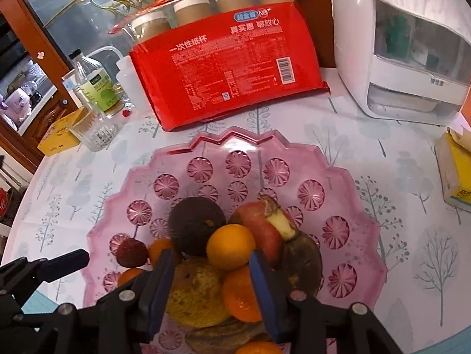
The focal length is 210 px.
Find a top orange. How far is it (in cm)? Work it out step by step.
Pixel: (230, 246)
Edge pixels: (219, 269), (241, 225)
Span in the image = sqrt((241 - 219)^2 + (269 - 225)^2) = 49 px
Actual span: about 3.5 cm
Depth = focal length * actual span / span in the image = 210 * 3.5 / 49 = 15.0 cm
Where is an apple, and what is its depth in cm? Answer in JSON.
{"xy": [260, 223], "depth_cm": 16.7}
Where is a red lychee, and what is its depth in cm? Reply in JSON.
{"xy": [131, 252], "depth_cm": 19.4}
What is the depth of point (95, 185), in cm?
35.2
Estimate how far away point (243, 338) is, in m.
0.14
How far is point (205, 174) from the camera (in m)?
0.24
